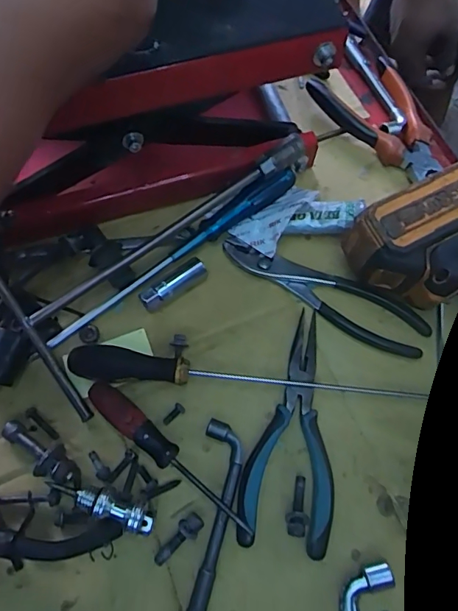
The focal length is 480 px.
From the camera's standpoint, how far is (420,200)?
37.6 cm

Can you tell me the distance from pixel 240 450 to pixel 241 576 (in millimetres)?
89

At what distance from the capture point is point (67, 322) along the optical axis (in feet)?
1.389

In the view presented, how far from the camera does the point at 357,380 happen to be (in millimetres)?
414

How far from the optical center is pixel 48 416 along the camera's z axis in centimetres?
39.4

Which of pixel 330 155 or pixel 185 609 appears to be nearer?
pixel 185 609

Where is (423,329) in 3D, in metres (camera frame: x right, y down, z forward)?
(0.172, 0.021, 0.424)

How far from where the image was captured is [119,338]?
0.418 meters

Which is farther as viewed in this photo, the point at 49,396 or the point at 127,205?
the point at 127,205

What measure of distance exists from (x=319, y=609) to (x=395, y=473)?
0.380 ft

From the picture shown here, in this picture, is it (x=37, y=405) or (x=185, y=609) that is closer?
(x=185, y=609)

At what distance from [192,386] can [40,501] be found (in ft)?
0.476

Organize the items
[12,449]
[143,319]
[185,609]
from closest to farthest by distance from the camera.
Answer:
[185,609] → [12,449] → [143,319]

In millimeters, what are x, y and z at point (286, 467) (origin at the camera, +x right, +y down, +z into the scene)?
(46, 130, 385)

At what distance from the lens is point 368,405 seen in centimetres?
40.7

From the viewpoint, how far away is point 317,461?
1.222 ft

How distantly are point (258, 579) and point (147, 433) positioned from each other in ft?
0.441

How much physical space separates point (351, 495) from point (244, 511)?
0.088m

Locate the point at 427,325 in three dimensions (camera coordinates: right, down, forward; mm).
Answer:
(175, 18, 423)

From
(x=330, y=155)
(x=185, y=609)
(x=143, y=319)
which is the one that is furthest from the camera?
(x=330, y=155)

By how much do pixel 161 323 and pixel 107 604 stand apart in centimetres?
21.8

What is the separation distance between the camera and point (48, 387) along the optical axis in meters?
0.406

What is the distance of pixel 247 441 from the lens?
0.385 meters
